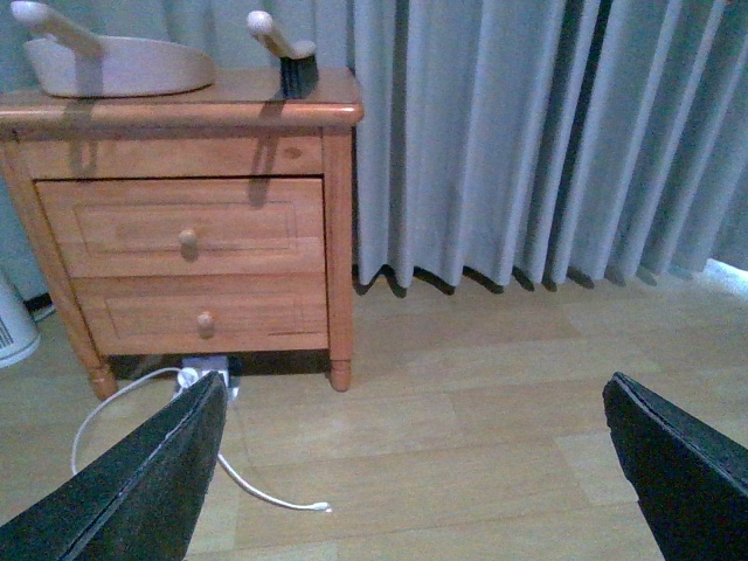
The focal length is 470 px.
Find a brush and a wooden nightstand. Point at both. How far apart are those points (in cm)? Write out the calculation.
Brush: at (299, 75), depth ≈ 63.6 cm
Wooden nightstand: at (185, 216), depth ≈ 64.0 cm
Gap across the image ≈ 25.0 cm
Depth gap = 64.0 - 63.6 = 0.4 cm
Distance = sqrt(gap across the image^2 + depth gap^2) = sqrt(25.0^2 + 0.4^2) = 25.0 cm
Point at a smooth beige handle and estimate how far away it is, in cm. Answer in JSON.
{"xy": [206, 321], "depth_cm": 72.1}
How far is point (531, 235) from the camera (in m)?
1.008
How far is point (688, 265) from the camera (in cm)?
103.6
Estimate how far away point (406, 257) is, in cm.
98.5
